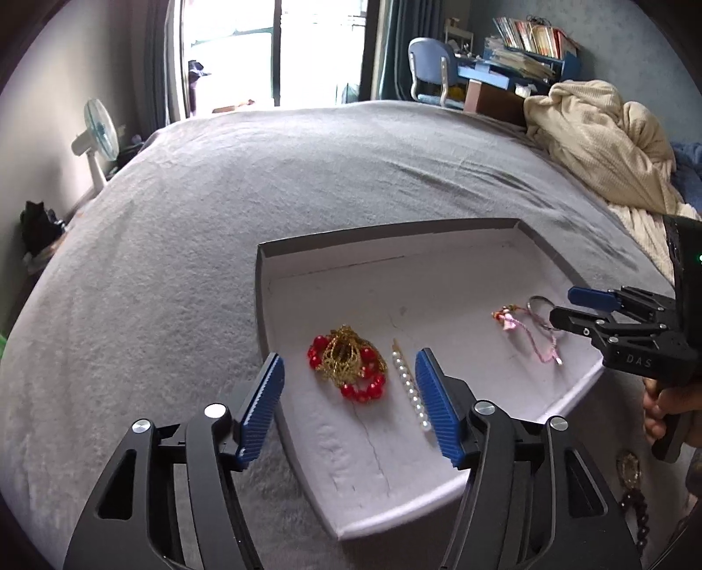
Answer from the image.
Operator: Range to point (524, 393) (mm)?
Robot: Around 159mm.
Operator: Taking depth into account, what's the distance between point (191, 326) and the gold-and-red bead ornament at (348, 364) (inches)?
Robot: approx 4.7in
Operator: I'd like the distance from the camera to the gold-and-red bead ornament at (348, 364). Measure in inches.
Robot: Estimated at 6.2in.
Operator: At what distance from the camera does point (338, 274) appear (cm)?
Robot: Roughly 22.6cm.
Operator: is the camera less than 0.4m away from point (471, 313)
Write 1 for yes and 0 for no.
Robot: 1
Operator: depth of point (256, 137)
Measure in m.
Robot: It's 0.491m away.
